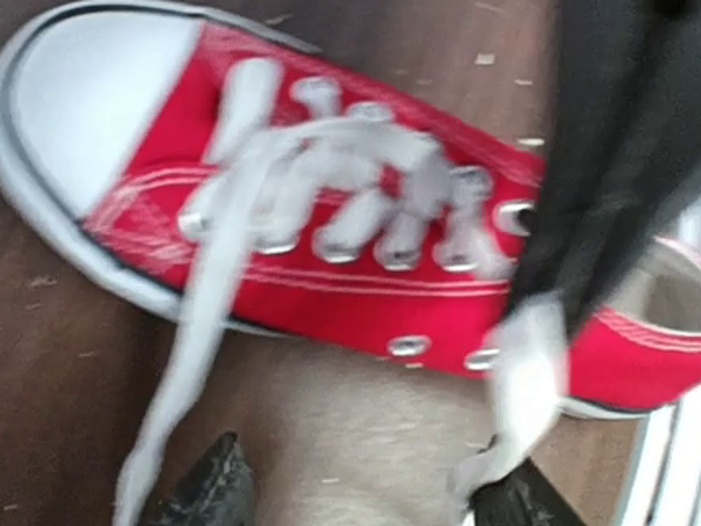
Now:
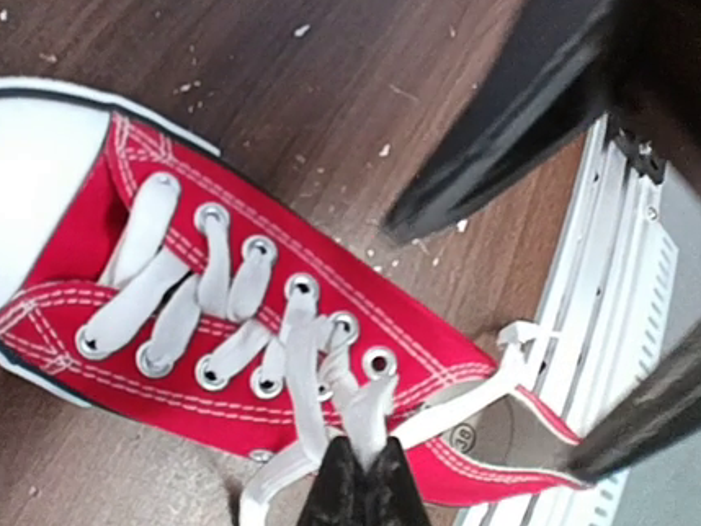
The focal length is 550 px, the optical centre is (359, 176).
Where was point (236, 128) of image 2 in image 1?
[332, 49]
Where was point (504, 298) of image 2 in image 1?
hidden
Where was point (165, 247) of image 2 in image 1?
[268, 120]
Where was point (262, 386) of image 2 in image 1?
[393, 257]
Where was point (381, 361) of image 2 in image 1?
[525, 213]
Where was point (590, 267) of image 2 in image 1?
out of view
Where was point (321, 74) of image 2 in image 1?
out of view
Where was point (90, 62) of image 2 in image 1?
hidden
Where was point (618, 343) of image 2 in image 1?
out of view
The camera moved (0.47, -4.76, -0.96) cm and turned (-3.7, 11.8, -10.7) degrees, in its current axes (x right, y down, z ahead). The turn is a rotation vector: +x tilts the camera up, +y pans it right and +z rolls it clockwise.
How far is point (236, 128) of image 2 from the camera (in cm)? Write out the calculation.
Match in image 1: (332, 49)
Lens distortion: small
With the camera's turn undone = (332, 49) rotated by (3.7, -11.8, 10.7) degrees = (244, -7)
Shift in y = -7 - 128 = -135 px
Pixels from centre = -7 - 176 = -183 px
Depth = (focal length * move down - pixels from centre * move ahead) / shift = (550 * (-4.76) - (-183) * (-0.96)) / (-135) = (-2618 - 175.68) / (-135) = -2793.68 / (-135) = 20.7 cm
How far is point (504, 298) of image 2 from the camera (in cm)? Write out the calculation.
Match in image 1: hidden, so can't triangulate
Depth by eye ~ 26.4 cm
